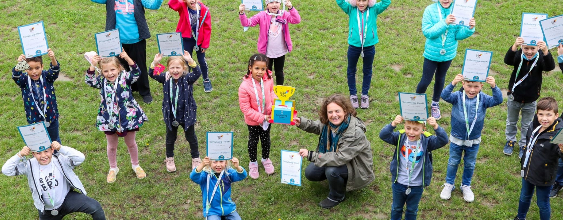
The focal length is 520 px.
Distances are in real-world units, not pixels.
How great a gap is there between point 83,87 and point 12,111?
1.19 meters

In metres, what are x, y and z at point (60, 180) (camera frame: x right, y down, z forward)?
(-2.47, 0.79, 5.82)

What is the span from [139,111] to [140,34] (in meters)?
1.93

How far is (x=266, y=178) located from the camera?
23.1 ft

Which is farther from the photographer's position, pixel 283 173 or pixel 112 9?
pixel 112 9

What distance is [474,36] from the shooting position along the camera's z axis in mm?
10264

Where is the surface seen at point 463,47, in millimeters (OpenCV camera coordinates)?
(3463, -1183, 9973)

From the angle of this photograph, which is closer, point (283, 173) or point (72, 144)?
point (283, 173)

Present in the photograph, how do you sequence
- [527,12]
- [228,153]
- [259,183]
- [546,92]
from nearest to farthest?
1. [228,153]
2. [259,183]
3. [546,92]
4. [527,12]

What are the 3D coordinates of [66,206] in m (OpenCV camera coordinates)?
(-2.43, 1.10, 5.88)

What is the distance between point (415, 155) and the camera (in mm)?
5562

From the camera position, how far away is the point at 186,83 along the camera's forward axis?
262 inches

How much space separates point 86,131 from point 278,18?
3.42m

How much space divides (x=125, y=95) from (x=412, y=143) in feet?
11.6

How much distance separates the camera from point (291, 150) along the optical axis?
6.98m

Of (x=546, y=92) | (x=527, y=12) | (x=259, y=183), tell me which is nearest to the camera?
(x=259, y=183)

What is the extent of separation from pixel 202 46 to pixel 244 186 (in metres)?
2.82

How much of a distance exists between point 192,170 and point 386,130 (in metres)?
2.34

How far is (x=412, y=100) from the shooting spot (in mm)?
5325

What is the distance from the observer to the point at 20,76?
21.1 feet

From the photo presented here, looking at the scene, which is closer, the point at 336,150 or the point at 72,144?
the point at 336,150

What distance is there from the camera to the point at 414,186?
565 cm

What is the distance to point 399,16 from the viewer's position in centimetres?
1102
